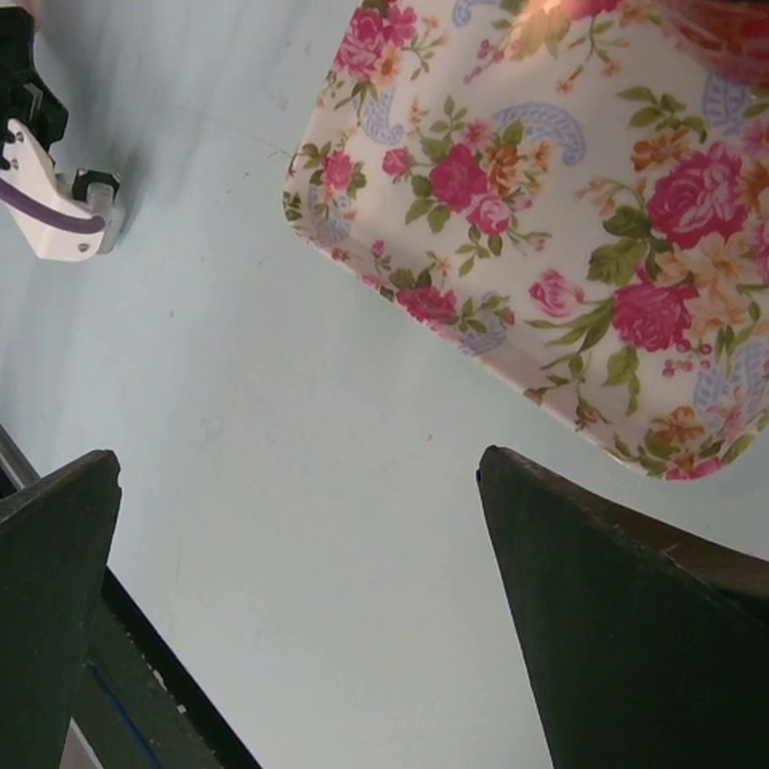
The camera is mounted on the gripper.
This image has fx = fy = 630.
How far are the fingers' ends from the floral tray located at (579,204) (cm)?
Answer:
15.5
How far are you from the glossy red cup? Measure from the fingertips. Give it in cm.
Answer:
15.1
